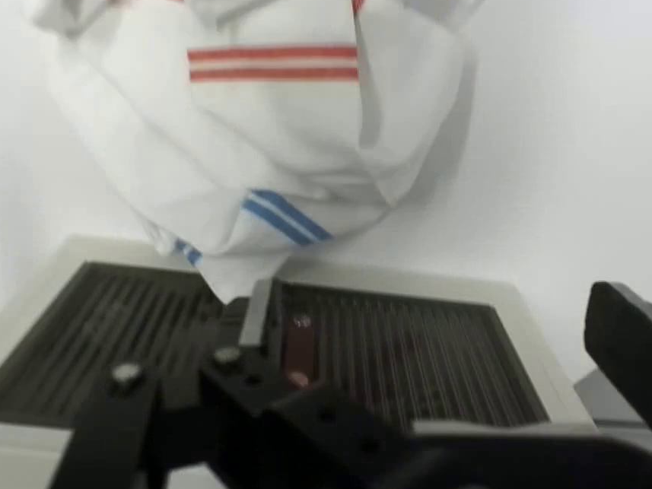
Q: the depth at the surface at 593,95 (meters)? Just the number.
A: 0.50
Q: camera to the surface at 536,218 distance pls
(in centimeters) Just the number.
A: 56
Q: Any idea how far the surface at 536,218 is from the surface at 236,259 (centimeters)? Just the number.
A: 30
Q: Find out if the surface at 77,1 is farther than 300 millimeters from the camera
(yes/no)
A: yes
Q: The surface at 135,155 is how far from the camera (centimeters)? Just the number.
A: 47
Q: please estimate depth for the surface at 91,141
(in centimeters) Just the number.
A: 47
